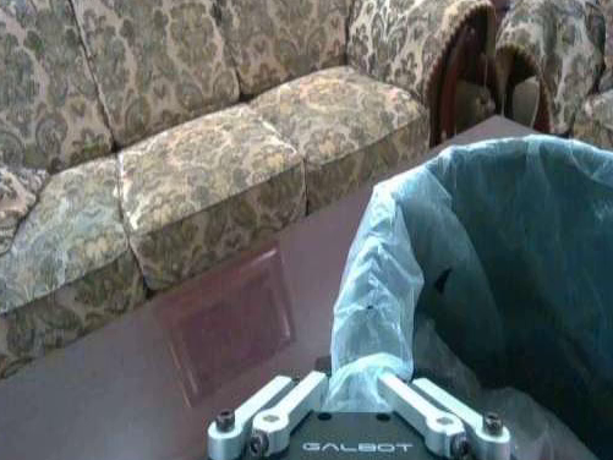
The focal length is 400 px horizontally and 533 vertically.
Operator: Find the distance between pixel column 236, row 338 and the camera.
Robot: ~75.5 cm
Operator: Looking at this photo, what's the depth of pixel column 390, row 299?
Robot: ~22.0 cm
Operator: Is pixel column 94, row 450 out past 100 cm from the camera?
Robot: No
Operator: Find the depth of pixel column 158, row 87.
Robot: ~163.1 cm
